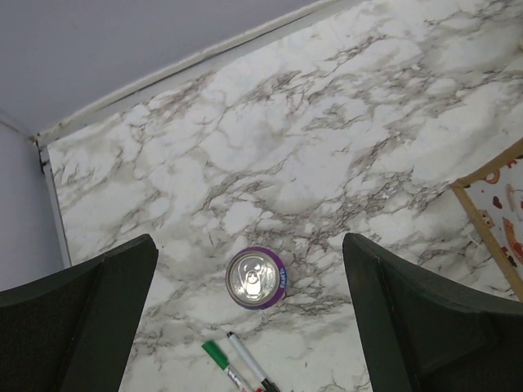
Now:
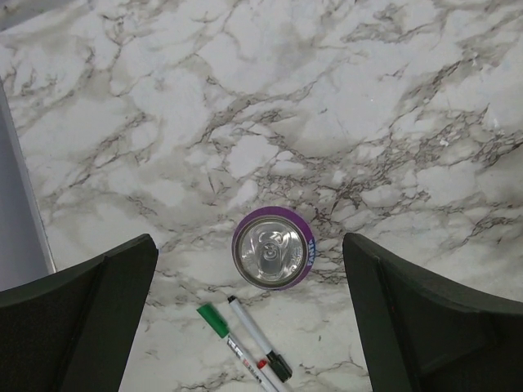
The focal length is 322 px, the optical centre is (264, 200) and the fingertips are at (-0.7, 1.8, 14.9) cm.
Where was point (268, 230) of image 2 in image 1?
[250, 262]
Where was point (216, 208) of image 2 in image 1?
[215, 260]
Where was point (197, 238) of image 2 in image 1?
[201, 285]
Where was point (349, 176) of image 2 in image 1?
[317, 227]
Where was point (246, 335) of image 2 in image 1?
[244, 366]
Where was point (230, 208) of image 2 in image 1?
[227, 259]
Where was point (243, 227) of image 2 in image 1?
[232, 262]
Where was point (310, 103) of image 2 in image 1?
[283, 175]
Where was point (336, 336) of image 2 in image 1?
[319, 362]
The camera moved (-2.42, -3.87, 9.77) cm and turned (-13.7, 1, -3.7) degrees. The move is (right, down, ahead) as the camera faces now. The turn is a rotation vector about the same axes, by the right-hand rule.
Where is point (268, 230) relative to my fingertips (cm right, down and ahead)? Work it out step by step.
Same point in image 1: (250, 262)
Lens distortion: small
Without the rotation = (250, 262) rotated by (13.7, -1, 3.7) degrees = (243, 183)
Parallax in y = 183 - 230 = -47 px
Pixels from centre = 183 - 200 = -17 px
Depth = (focal length * move down - pixels from centre * move ahead) / parallax = (322 * (-3.87) - (-17) * 9.77) / (-47) = (-1246.14 - (-166.09)) / (-47) = -1080.05 / (-47) = 23.0 cm
Right of the camera = (x - centre x) * depth / focal length = (268 - 264) * 23.0 / 322 = 0.3 cm
Down from the camera = (y - centre y) * depth / focal length = (230 - 200) * 23.0 / 322 = 2.1 cm
From the fingertips = (right, down, depth) - fingertips = (0.3, 2.1, 23.0) - (-0.7, 1.8, 14.9) = (1.0, 0.3, 8.1) cm
Between the fingers? no
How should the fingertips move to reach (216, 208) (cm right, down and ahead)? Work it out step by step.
Same point in image 1: (215, 260)
Lens distortion: small
Without the rotation = (215, 260) rotated by (13.7, -1, 3.7) degrees = (209, 179)
Parallax in y = 179 - 208 = -29 px
Pixels from centre = 179 - 200 = -21 px
Depth = (focal length * move down - pixels from centre * move ahead) / parallax = (322 * (-3.87) - (-21) * 9.77) / (-29) = (-1246.14 - (-205.17)) / (-29) = -1040.97 / (-29) = 35.9 cm
Right of the camera = (x - centre x) * depth / focal length = (216 - 264) * 35.9 / 322 = -5.4 cm
Down from the camera = (y - centre y) * depth / focal length = (208 - 200) * 35.9 / 322 = 0.9 cm
From the fingertips = (right, down, depth) - fingertips = (-5.4, 0.9, 35.9) - (-0.7, 1.8, 14.9) = (-4.7, -0.9, 21.0) cm
Between the fingers? no
